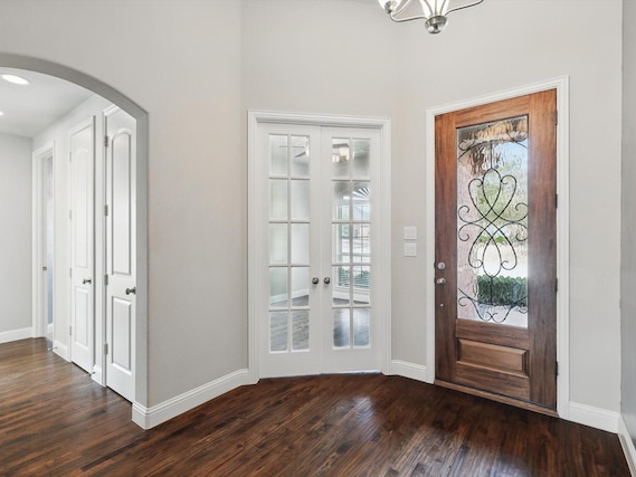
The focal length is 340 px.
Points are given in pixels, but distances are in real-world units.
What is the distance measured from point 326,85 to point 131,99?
5.12 ft

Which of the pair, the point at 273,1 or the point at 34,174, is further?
the point at 34,174

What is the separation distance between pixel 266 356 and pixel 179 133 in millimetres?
1963

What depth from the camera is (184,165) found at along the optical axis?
2.50 m

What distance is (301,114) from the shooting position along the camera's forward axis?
2927 millimetres

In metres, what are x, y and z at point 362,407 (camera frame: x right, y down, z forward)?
(0.34, 1.25, 2.49)

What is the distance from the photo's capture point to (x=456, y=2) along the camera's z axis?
272 centimetres

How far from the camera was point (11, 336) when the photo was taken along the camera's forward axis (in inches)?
174

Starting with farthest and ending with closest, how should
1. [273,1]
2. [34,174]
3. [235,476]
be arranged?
[34,174], [273,1], [235,476]

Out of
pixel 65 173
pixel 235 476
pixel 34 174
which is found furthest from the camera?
pixel 34 174

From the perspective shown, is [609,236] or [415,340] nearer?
[609,236]

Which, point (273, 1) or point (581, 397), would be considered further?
point (273, 1)

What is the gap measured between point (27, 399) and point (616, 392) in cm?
435

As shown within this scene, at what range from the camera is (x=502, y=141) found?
251 cm

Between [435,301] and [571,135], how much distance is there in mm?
1556

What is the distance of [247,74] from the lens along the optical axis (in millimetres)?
2895

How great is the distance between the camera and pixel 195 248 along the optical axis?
257cm

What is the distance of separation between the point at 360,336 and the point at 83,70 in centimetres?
278

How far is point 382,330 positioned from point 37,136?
490 cm

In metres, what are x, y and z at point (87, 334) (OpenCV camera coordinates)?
(-2.23, 0.93, 3.34)

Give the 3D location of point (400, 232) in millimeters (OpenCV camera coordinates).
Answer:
(751, -50, 3008)

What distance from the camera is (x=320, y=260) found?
9.98 ft

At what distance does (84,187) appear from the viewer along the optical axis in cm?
338
